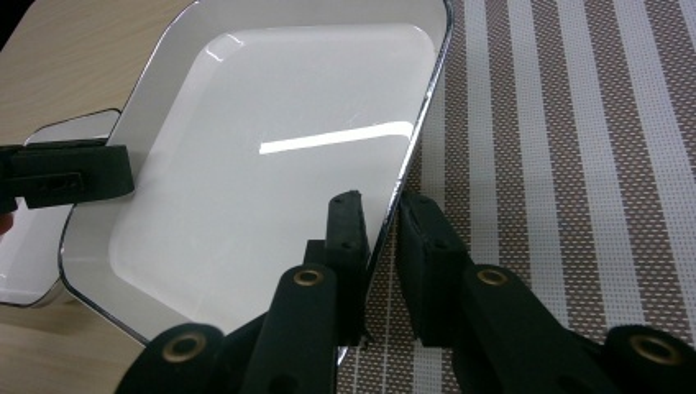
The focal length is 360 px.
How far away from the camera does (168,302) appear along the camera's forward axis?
14.2 centimetres

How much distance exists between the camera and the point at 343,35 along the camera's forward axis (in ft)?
0.54

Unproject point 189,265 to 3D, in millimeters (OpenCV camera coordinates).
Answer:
(-65, 28, 146)

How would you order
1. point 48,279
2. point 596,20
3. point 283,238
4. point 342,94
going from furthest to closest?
point 48,279
point 596,20
point 342,94
point 283,238

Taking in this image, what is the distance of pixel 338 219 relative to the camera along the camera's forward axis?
8.6 cm

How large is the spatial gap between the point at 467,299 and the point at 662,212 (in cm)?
11.7

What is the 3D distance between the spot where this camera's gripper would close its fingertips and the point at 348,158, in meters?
0.03

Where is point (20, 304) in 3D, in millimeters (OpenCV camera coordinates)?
(-239, 79, 259)

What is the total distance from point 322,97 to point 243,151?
0.04 m

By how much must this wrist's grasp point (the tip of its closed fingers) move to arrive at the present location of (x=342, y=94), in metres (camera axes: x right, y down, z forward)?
(-0.011, -0.050, 0.039)

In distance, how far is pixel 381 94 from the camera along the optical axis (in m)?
0.14

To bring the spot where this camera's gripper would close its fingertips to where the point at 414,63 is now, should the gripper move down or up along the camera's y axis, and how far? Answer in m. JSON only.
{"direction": "up", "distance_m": 0.058}

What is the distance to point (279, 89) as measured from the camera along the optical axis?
0.17 m

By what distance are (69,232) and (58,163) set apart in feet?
0.10

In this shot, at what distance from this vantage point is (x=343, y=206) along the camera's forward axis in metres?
0.09

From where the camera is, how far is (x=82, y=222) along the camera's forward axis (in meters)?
0.16

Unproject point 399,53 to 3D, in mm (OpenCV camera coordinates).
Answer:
(21, -58, 143)

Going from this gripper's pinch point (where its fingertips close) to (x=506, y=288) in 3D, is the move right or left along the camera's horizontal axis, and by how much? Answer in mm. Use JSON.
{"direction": "right", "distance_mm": 20}

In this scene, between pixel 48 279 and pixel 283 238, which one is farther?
pixel 48 279

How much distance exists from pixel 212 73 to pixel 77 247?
104 mm

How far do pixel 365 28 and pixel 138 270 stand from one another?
0.486 ft

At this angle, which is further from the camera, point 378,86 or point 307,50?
point 307,50

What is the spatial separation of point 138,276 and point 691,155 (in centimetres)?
23.1

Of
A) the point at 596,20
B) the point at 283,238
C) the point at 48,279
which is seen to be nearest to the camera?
the point at 283,238

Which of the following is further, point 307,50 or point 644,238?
point 307,50

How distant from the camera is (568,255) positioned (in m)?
0.14

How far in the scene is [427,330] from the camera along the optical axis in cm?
7.5
